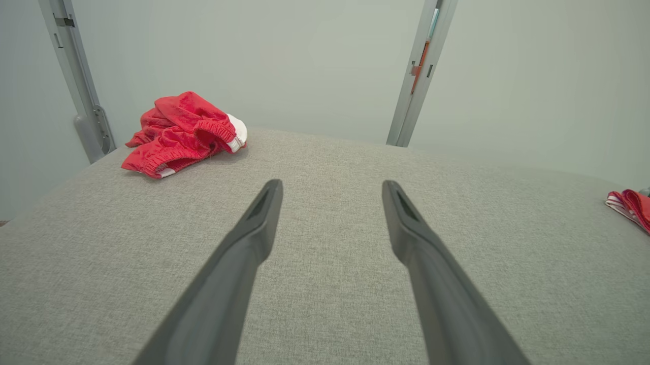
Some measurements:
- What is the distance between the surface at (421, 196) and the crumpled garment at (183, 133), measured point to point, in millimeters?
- 342 mm.
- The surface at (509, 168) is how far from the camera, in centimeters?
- 48.9 cm.
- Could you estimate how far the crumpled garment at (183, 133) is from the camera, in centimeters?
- 34.1 cm.
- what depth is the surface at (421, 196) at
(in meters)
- 0.341 m.
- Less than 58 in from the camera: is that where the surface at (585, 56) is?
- Yes.
